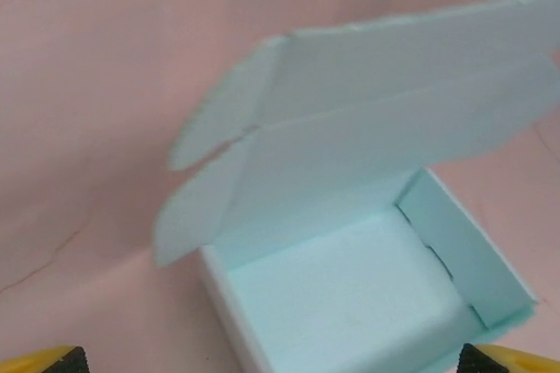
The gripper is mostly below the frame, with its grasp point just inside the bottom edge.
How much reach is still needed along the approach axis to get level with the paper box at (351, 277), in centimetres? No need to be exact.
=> About 15 centimetres
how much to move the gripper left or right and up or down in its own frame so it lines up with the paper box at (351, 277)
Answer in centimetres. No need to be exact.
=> 5 centimetres right, 8 centimetres down
